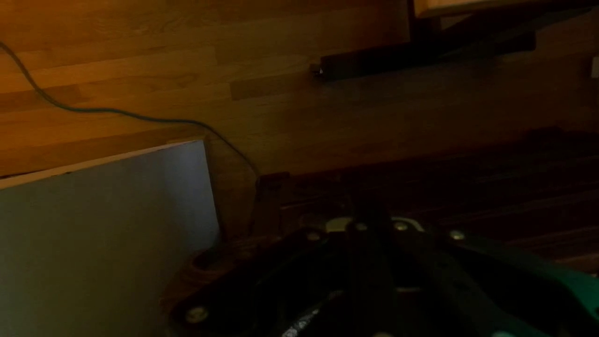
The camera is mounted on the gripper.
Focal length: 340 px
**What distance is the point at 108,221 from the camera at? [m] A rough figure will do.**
about 0.49 meters

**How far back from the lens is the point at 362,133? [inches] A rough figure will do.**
about 44 inches

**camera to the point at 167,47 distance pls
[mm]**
about 1036 millimeters

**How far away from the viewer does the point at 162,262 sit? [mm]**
about 659 millimeters

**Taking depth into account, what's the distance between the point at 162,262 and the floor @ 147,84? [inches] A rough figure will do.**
about 24 inches

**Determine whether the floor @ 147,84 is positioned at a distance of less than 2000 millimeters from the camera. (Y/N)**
Y

